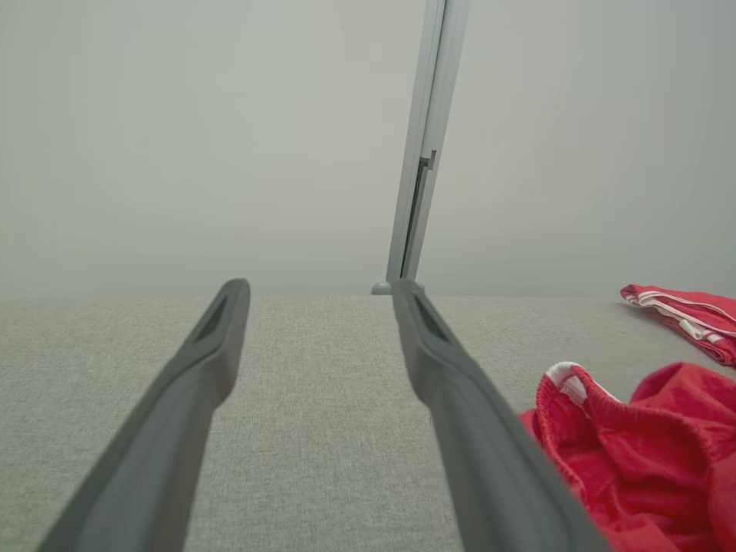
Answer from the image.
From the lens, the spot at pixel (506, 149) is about 0.689m away.
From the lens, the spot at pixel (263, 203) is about 0.647m away.
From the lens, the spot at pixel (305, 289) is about 0.737m away.
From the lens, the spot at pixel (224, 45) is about 0.531m away.
